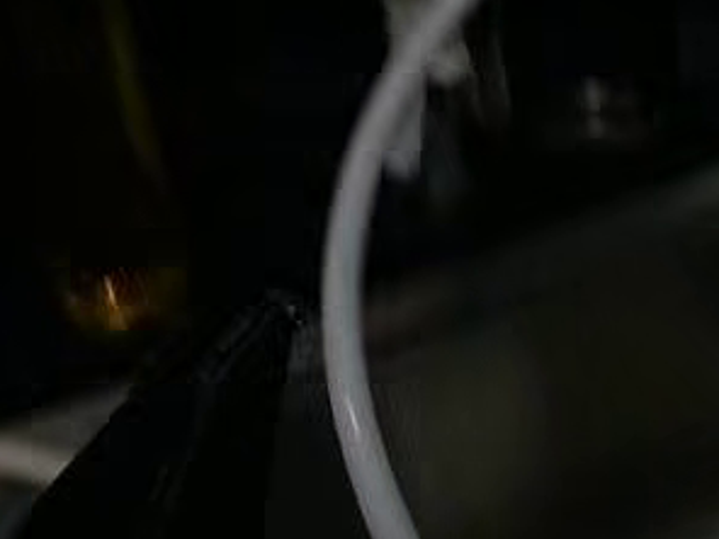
Input: depth from camera for pixel (202, 345)
In centimeters, please. Tell me briefly.
Output: Roughly 9.6 cm from the viewpoint.
Input: Give me the depth of pixel (494, 423). In centimeters, please. Tell me briefly.
Output: Roughly 45.5 cm.
Input: Estimate how far pixel (457, 20) lies from pixel (453, 462) in the physical scene. In centimeters, please. Tell me briefly.
Output: Somewhere around 21.2 cm.
Input: Report the depth value at pixel (457, 20). In centimeters, please. Answer in a sentence.
Output: Pixel (457, 20) sits about 32.4 cm away.
Input: Guess how far pixel (453, 462) is from the lens. In centimeters, please. Answer in a sentence.
Output: I'd estimate 45.2 cm.
